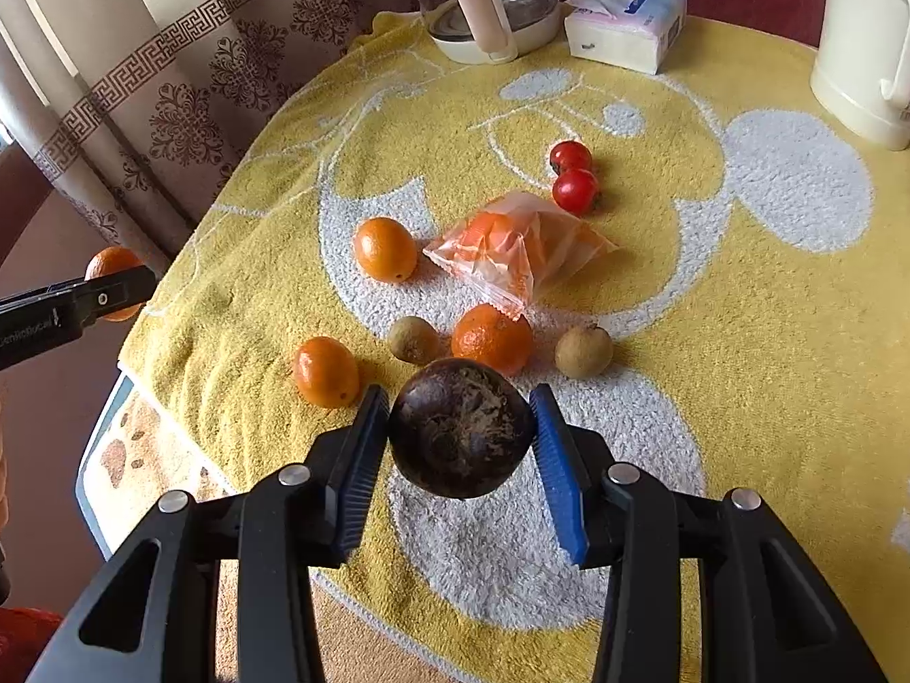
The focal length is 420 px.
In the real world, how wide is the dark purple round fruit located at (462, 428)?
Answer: 1.5 inches
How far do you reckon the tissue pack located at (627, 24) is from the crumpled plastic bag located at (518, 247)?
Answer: 10.3 inches
